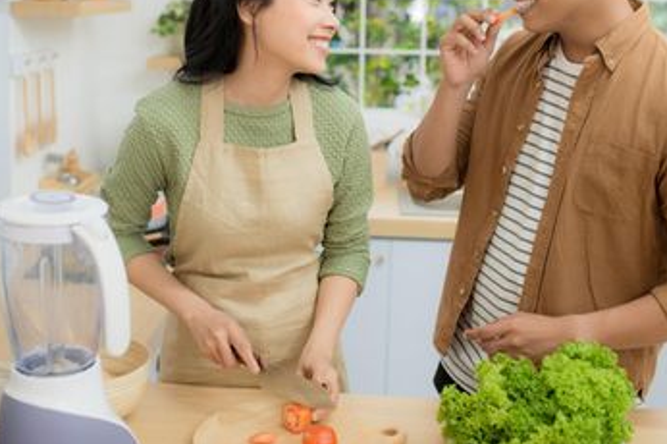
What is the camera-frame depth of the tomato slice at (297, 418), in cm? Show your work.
Edge pixels: (281, 419), (313, 419)
Real span across the view ~ 4.5 cm
Span in the image = 313 - 281 = 32 px
Focal length ~ 990 px
Distance = focal length * real span / span in the image = 990 * 4.5 / 32 = 139.2 cm
